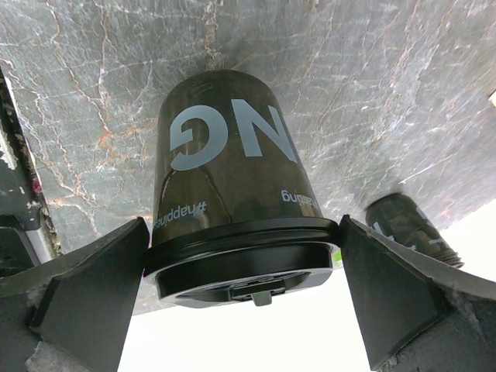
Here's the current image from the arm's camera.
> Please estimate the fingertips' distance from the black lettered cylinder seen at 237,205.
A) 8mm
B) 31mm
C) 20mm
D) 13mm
B
